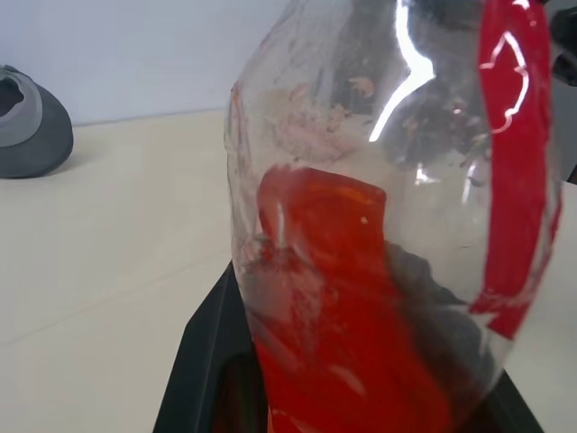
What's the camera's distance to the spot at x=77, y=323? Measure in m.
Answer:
0.234 m
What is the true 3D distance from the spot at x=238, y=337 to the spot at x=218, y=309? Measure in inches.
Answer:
0.3 in
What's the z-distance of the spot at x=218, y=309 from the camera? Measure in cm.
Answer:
6.6 cm
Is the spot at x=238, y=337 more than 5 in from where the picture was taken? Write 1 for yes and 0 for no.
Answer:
0
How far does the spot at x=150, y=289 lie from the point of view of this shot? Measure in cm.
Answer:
26.8 cm
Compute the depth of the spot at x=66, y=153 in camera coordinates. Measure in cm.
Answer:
41.1 cm
